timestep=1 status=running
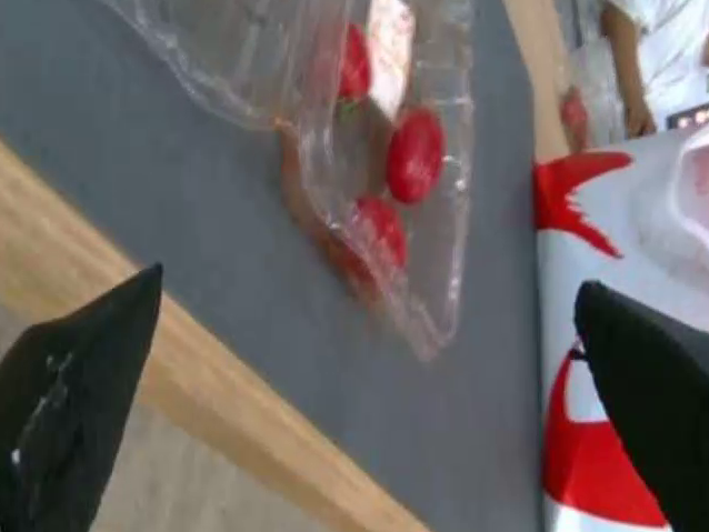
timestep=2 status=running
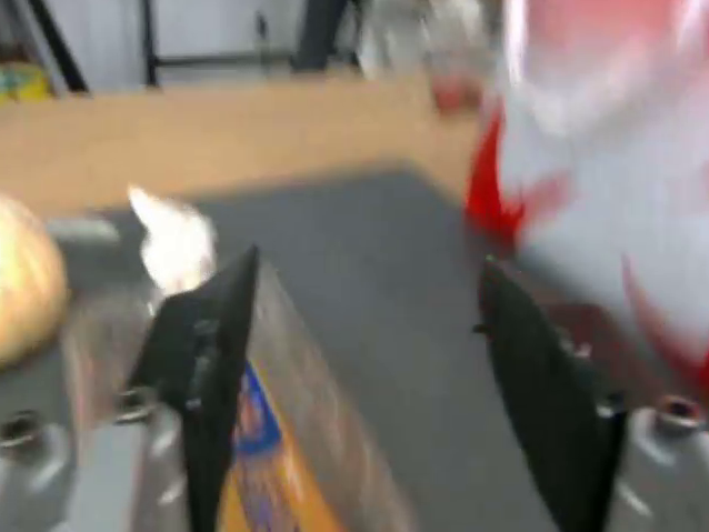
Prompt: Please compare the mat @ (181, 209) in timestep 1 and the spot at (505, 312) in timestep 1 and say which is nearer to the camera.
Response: the mat @ (181, 209) in timestep 1

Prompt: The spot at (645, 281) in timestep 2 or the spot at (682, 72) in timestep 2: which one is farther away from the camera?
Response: the spot at (645, 281) in timestep 2

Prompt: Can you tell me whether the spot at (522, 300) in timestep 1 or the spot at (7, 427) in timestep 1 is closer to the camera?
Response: the spot at (7, 427) in timestep 1

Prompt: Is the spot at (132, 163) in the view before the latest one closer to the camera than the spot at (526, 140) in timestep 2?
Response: yes

